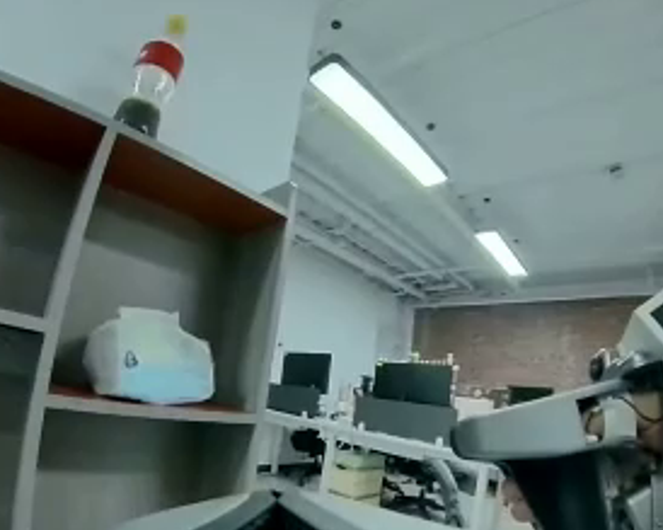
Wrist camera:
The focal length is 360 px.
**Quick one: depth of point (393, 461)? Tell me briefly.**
I'd estimate 2952 millimeters.

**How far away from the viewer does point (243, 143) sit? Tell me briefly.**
Looks like 627 millimeters.

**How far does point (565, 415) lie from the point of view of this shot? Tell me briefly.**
It's roughly 180 millimeters from the lens.

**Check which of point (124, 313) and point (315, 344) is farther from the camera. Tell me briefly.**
Point (315, 344).

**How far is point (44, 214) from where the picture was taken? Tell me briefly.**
Maybe 368 millimeters.

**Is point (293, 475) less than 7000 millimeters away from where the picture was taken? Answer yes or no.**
yes

